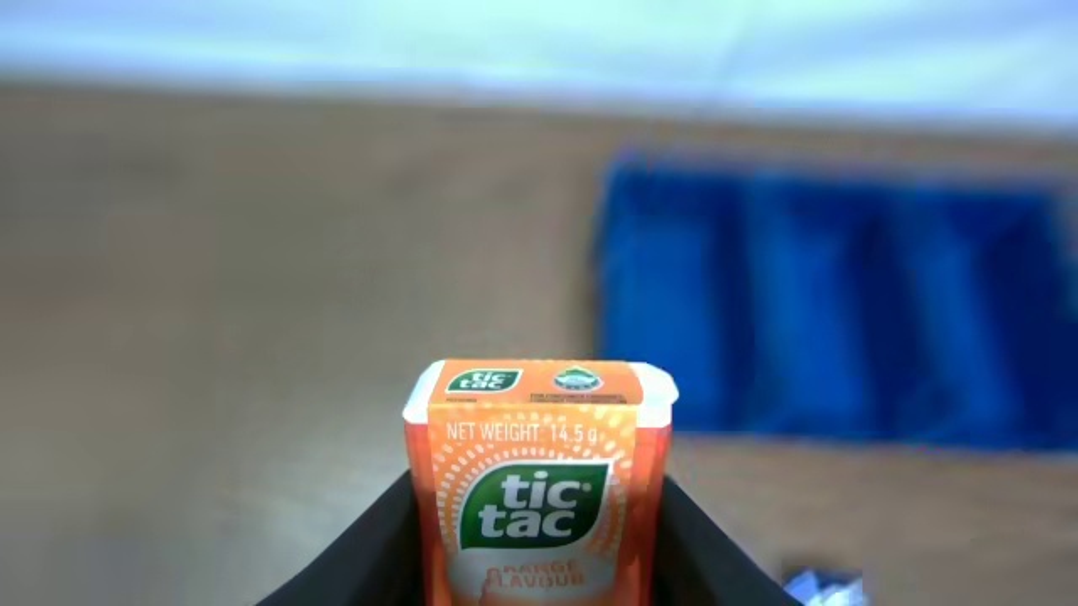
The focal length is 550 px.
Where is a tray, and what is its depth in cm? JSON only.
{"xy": [843, 303], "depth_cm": 37.3}
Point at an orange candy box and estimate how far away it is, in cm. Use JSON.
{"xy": [539, 489], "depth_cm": 7.5}
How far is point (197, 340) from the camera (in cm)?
35.0
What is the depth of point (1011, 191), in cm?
35.9
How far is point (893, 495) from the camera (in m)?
0.33
